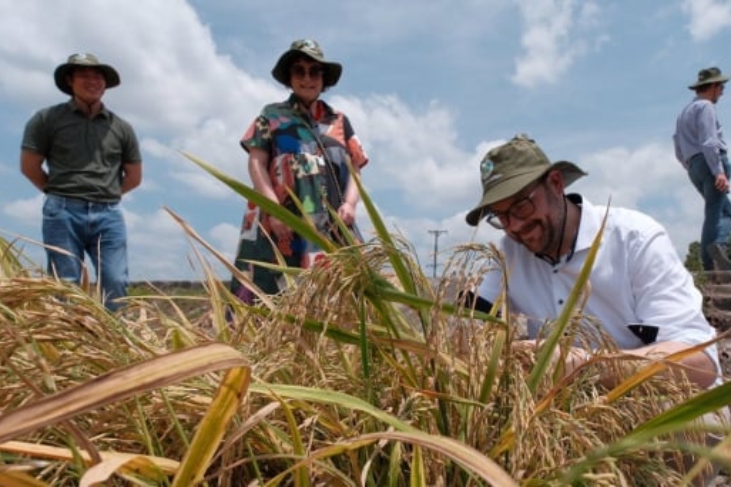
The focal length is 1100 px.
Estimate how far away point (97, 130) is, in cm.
553.7
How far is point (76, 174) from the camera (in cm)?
542.0
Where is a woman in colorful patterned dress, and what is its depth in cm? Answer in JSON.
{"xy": [297, 165], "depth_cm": 477.7}
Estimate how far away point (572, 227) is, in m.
3.81
